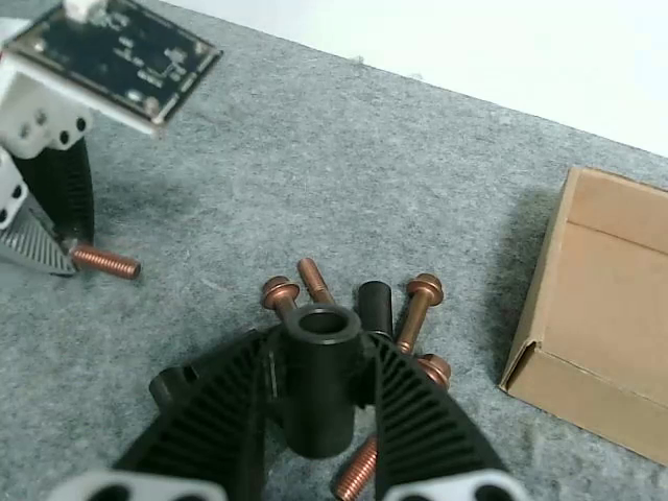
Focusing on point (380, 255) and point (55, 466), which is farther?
point (380, 255)

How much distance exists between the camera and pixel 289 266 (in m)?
0.262

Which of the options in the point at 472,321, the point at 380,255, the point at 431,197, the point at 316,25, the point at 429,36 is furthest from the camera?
the point at 316,25

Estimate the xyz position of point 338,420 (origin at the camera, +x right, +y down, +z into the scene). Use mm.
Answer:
(-2, 45, 125)

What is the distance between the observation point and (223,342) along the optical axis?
22.4 cm

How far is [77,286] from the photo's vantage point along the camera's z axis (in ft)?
0.791

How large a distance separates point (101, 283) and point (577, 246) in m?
0.274

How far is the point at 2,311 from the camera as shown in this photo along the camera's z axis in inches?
8.94

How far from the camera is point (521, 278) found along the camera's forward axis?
0.272 metres

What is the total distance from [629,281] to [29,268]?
332mm

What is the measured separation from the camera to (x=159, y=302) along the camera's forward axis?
0.238m

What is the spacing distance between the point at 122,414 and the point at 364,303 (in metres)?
0.117

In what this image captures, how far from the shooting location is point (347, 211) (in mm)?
301

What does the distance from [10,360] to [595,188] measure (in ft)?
1.060

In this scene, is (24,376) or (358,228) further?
(358,228)

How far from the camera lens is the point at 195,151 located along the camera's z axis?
0.331 m

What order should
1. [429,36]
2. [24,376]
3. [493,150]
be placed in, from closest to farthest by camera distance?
[24,376] < [493,150] < [429,36]

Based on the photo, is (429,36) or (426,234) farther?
(429,36)

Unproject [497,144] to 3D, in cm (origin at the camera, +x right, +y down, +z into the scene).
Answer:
(12.1, -8.5, 37.6)

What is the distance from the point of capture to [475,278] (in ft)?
0.883

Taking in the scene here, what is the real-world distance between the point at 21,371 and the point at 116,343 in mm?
39

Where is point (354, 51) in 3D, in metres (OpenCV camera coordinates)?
(0.008, -0.194, 0.458)

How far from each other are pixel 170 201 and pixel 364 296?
0.141 m
